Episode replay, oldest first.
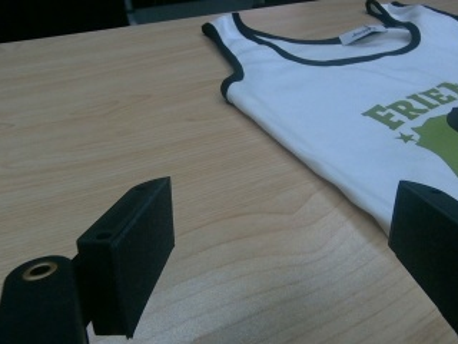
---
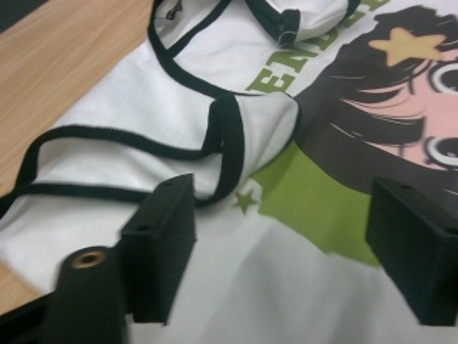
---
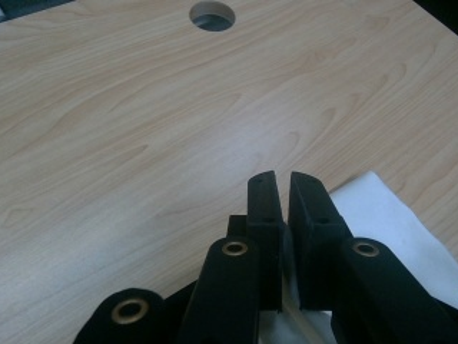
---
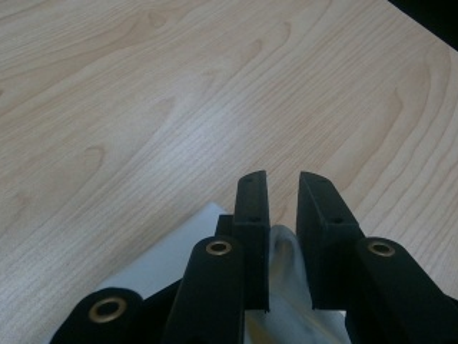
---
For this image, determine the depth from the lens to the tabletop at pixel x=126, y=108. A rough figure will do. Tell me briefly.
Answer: The camera is 7in from the tabletop at pixel x=126, y=108.
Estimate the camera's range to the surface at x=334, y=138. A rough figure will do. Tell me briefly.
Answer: It's 8in away.
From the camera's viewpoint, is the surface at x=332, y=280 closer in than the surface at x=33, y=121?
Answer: Yes.
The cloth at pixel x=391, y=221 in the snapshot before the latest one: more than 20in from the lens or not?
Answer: No.
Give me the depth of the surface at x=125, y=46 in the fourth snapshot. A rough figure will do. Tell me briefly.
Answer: It's roughly 8in from the lens.
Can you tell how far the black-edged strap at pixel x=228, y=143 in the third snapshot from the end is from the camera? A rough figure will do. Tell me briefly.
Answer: Somewhere near 5in.
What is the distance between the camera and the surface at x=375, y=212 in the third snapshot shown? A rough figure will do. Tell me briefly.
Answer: It's about 10in away.
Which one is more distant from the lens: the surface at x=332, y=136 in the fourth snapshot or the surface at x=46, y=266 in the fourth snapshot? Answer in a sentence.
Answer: The surface at x=332, y=136 in the fourth snapshot is further away.
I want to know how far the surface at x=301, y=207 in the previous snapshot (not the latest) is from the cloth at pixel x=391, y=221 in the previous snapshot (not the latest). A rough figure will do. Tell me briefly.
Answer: Looks like 8in.
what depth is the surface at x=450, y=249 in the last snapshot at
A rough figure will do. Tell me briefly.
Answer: Depth: 7in.
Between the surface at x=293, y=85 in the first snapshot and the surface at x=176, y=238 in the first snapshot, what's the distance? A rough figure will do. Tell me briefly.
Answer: Looks like 7in.
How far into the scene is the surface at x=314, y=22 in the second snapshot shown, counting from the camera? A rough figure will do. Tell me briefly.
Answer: 7in or so.
